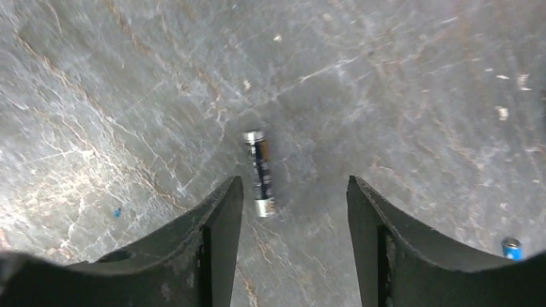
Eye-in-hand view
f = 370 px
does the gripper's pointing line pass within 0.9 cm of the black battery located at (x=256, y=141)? no
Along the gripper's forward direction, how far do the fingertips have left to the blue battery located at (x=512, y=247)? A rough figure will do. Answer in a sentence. The gripper's remaining advance to be level with the blue battery located at (x=512, y=247) is 2 cm.
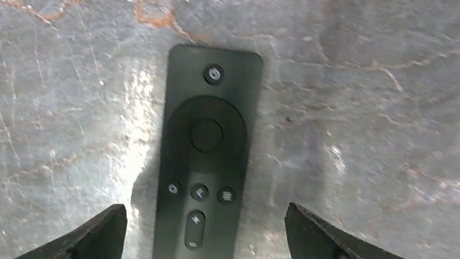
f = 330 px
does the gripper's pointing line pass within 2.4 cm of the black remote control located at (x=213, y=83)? no
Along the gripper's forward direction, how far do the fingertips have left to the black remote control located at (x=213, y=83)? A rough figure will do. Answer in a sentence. The gripper's remaining advance to be level with the black remote control located at (x=213, y=83) is 3 cm.
